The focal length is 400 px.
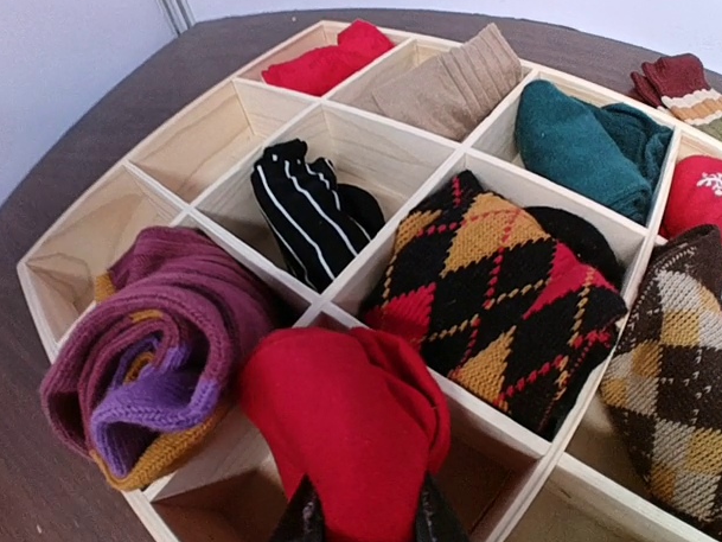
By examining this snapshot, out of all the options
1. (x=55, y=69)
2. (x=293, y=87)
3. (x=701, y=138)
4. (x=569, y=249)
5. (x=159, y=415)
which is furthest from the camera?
(x=55, y=69)

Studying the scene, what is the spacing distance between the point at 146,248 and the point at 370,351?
85 millimetres

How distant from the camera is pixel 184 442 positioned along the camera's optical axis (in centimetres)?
8.0

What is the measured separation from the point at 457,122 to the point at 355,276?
10.9 centimetres

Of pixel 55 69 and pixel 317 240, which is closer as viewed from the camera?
pixel 317 240

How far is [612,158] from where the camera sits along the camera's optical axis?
139mm

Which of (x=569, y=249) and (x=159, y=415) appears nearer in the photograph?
(x=159, y=415)

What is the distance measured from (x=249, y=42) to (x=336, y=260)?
36.8cm

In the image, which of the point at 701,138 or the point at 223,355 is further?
the point at 701,138

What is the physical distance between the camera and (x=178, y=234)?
13.5 centimetres

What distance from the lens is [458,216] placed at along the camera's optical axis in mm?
126

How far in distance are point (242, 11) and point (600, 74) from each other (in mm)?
474

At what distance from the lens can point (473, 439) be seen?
0.118m

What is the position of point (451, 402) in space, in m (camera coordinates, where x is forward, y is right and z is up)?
(0.102, 0.024, -0.035)

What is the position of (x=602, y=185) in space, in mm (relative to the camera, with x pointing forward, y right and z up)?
(137, 95, 34)

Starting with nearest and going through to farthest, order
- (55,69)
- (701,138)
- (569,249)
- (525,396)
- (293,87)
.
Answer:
(525,396) < (569,249) < (701,138) < (293,87) < (55,69)

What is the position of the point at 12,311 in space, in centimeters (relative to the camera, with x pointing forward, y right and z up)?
(22.6, -26.5, -3.0)

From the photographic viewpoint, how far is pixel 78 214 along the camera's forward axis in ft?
0.619

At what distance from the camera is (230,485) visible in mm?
130

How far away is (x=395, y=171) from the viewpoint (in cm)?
18.8

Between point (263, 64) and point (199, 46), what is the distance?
0.261 metres

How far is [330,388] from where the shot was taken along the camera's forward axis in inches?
3.03

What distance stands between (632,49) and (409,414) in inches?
15.29
